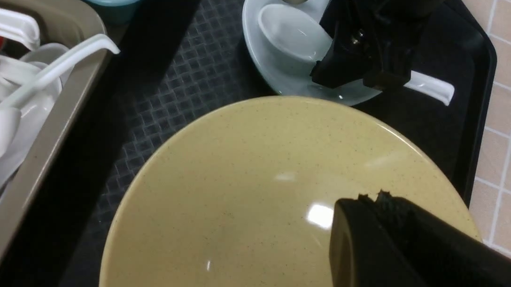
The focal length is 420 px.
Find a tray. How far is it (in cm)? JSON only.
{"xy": [186, 72], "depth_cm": 36.4}
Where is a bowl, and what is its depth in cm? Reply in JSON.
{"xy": [221, 222], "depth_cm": 29.2}
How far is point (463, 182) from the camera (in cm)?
34.0
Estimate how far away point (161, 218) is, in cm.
25.6
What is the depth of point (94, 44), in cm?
26.1
